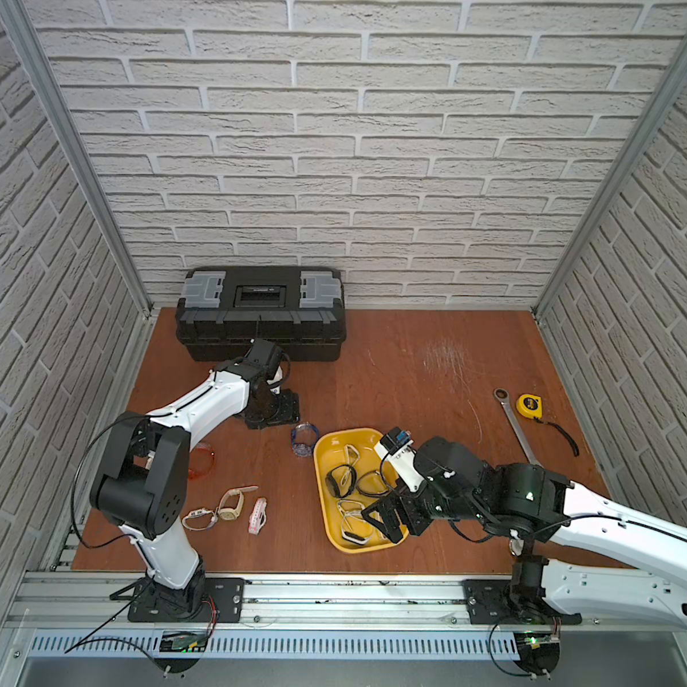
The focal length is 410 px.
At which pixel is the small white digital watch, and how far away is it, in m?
(199, 512), 0.833 m
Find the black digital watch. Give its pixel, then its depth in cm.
(340, 480), 88.6 cm
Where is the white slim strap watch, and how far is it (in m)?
(352, 455), 0.911 m
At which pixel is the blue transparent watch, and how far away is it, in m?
(304, 434), 0.971 m
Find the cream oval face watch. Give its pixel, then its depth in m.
(347, 536), 0.814 m
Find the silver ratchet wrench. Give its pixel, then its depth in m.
(501, 394), 1.040 m
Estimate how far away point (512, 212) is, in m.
1.035
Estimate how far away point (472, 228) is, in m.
1.078
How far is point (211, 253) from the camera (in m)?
1.132
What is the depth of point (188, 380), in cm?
106.9
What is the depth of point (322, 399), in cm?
104.1
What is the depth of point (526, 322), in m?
1.214
